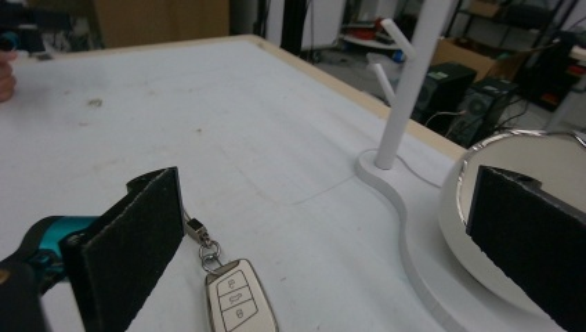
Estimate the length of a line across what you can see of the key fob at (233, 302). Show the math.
Physical size ≈ 3.9 cm
Edge pixels: (209, 311), (263, 293)
Size in the image = sqrt((263 - 209)^2 + (311 - 293)^2) = 57 px
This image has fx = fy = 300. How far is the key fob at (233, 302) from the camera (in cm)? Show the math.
Depth = focal length * physical size / size in the image = 300 * 3.9 / 57 = 20.5 cm
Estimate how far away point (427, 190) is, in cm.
31.2
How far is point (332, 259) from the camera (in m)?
0.250
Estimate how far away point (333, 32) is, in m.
2.657
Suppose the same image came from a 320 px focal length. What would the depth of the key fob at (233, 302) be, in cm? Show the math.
Depth = focal length * physical size / size in the image = 320 * 3.9 / 57 = 21.9 cm
